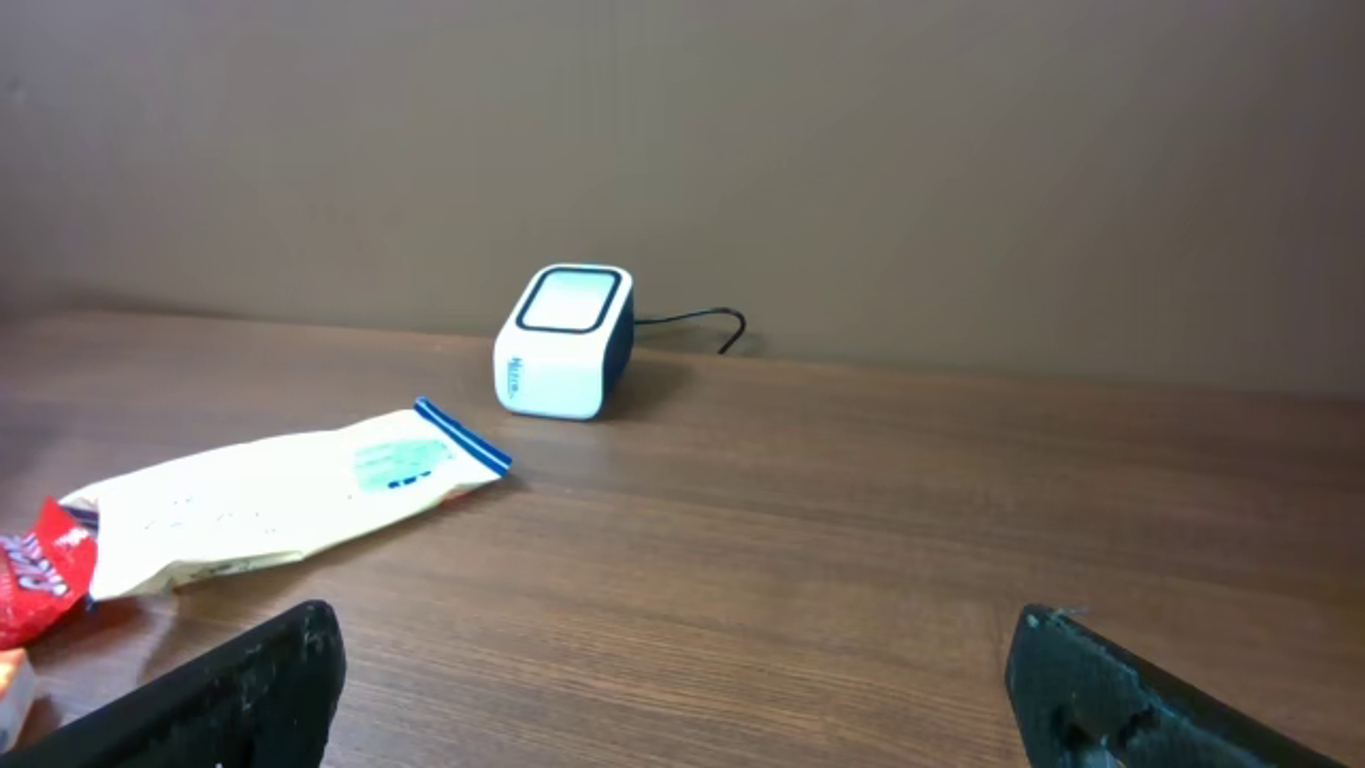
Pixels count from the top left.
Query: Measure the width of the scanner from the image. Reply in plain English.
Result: The width of the scanner is 10.3 cm.
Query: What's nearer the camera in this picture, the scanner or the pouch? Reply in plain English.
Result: In this photo, of the scanner and the pouch, the one closer to the camera is the pouch.
